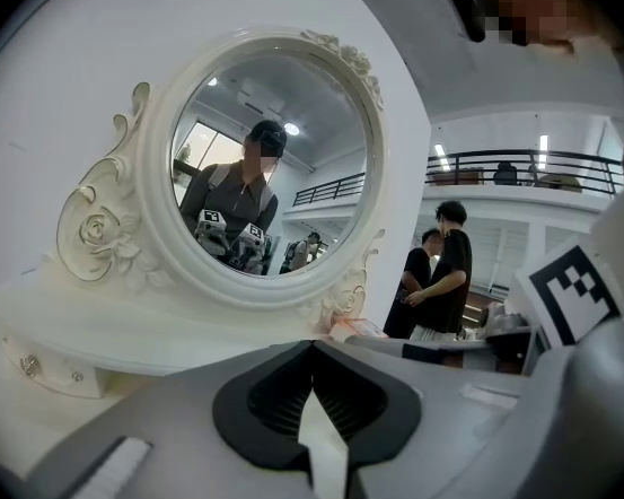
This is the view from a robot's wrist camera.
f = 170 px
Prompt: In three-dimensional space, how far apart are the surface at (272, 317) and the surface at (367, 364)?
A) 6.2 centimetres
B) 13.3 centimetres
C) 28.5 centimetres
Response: C)

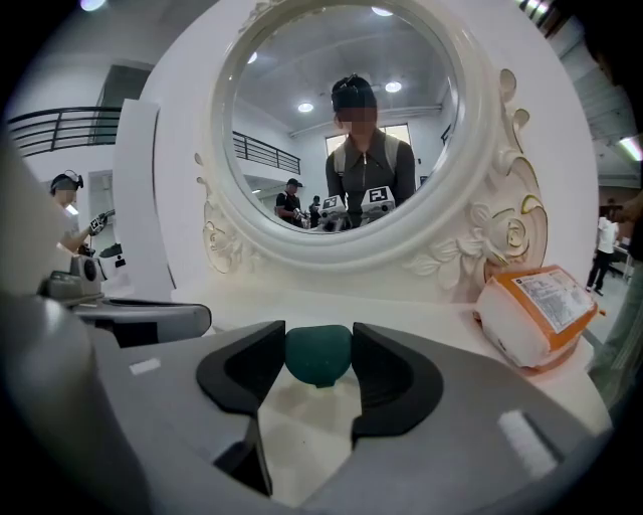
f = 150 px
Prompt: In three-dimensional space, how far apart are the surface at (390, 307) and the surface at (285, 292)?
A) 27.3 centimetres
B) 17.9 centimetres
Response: B)

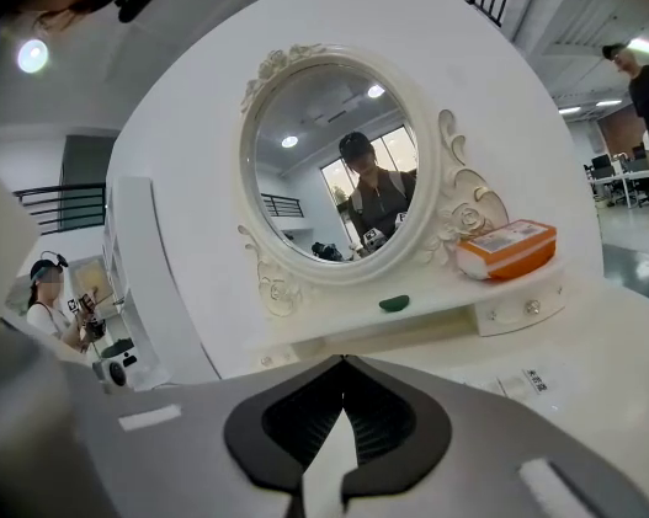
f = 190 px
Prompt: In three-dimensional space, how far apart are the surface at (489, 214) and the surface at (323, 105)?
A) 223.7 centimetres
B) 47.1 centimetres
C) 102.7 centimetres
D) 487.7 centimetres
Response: B)

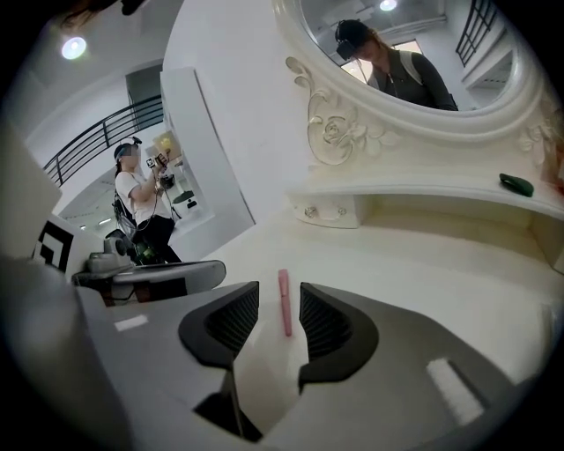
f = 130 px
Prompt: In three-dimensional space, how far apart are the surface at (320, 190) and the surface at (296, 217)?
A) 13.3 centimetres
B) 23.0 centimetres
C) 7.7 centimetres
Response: A)

